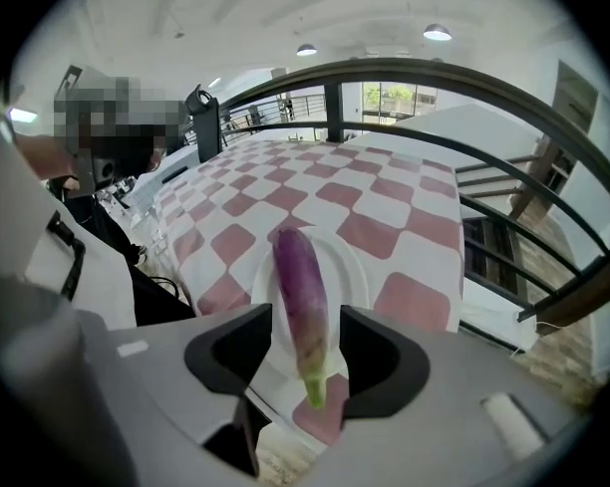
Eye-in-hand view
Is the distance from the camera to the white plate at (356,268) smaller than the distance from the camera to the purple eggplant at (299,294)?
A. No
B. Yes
A

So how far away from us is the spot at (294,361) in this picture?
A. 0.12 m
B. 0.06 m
A

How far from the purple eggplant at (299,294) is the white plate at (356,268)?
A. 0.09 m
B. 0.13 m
A

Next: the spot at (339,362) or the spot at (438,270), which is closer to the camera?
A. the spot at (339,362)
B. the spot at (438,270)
A

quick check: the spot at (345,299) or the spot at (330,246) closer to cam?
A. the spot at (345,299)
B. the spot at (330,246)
A

